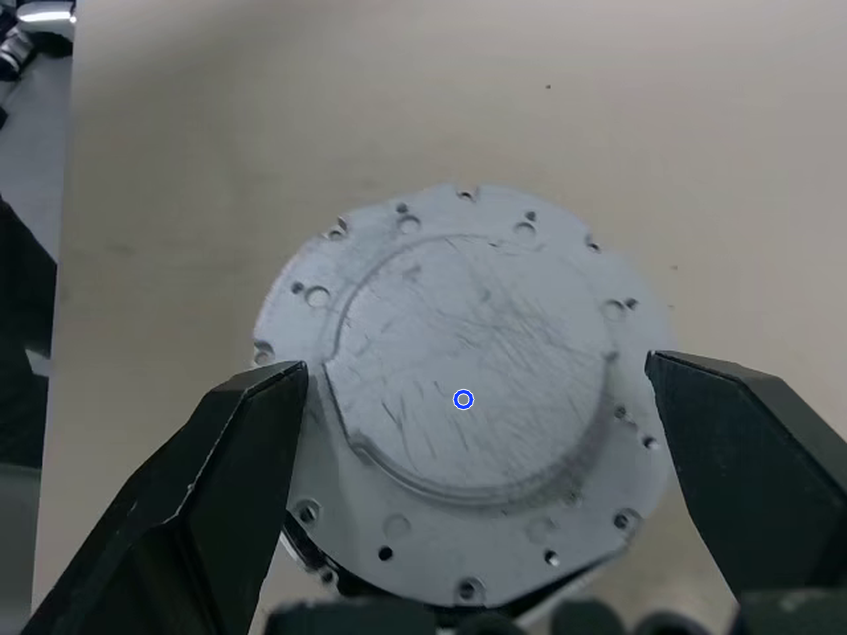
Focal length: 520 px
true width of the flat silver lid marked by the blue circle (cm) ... 6.6
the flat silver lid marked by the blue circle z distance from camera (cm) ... 9.8
